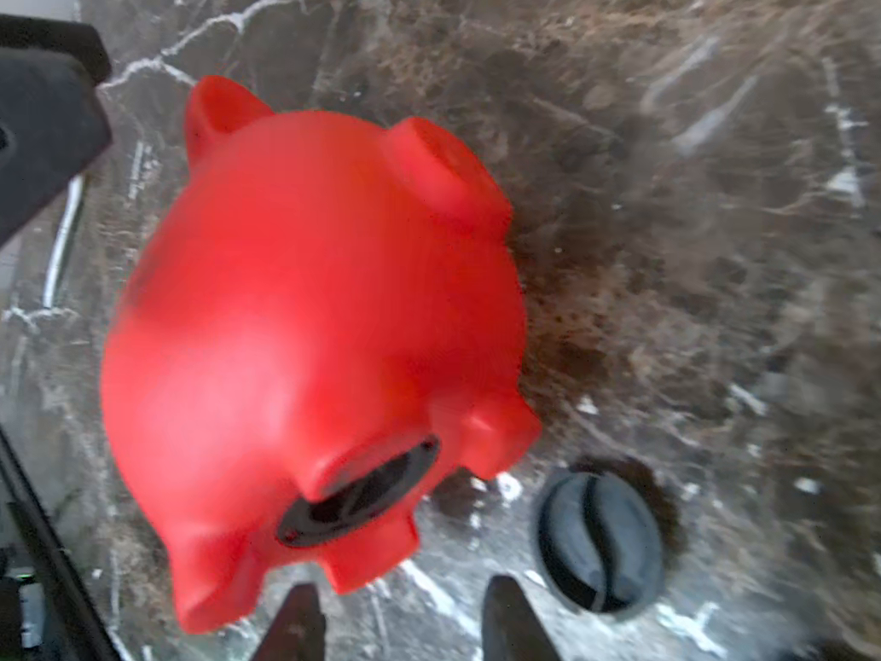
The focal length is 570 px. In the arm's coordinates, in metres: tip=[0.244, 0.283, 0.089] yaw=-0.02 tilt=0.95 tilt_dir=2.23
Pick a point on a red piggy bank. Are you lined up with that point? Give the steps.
Red piggy bank: pixel (317, 341)
Spot straight below the gripper: (598, 543)
Gap right in the picture ≈ -0.018 m
Gap up in the picture ≈ 0.043 m
Picture right, in the arm's axes = (cos(yaw), sin(yaw)) = (cos(-0.02), sin(-0.02)) = (1.000, -0.020)
Picture up, in the arm's axes = (-sin(yaw), cos(yaw)) = (0.020, 1.000)
Move = gap right × picture right + gap up × picture up = -0.018 × (1.000, -0.020) + 0.043 × (0.020, 1.000) = (-0.017, 0.043) m
New position = tip + move = (0.244, 0.283) + (-0.017, 0.043) = (0.227, 0.326) m
Length of the move = √((-0.017)² + 0.043²) = 0.046 m
Lined up (within 0.02 m)? 0.046 ≥ 0.02, so no
